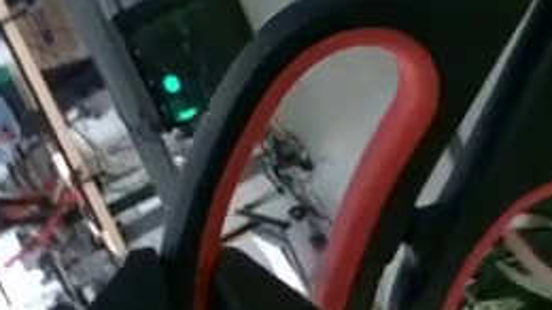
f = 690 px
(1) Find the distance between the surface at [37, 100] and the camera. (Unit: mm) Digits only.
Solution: 2812
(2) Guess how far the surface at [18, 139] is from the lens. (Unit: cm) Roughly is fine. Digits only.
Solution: 320
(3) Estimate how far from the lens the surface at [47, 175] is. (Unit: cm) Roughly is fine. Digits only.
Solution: 325
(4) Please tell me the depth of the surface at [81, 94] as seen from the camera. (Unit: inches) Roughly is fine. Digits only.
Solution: 116
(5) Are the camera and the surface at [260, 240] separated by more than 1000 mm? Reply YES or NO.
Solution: YES
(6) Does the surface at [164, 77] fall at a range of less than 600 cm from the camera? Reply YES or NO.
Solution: YES
